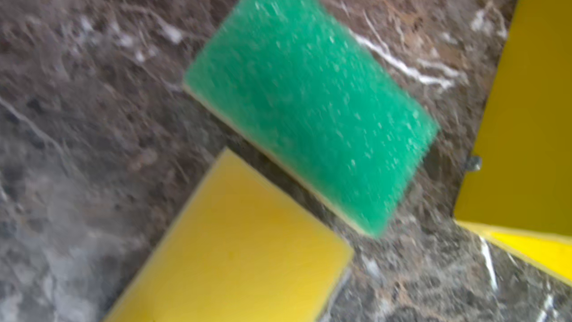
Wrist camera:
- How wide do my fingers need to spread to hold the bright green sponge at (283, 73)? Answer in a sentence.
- I'd say 6.8 cm.
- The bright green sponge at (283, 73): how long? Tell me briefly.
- Estimated 11.2 cm.
